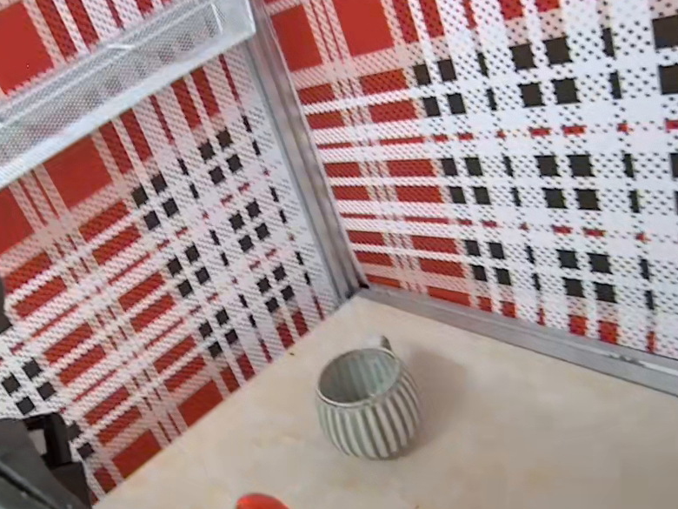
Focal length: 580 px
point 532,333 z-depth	71.8 centimetres.
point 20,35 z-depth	60.8 centimetres.
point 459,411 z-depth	63.6 centimetres.
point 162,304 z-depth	76.9 centimetres.
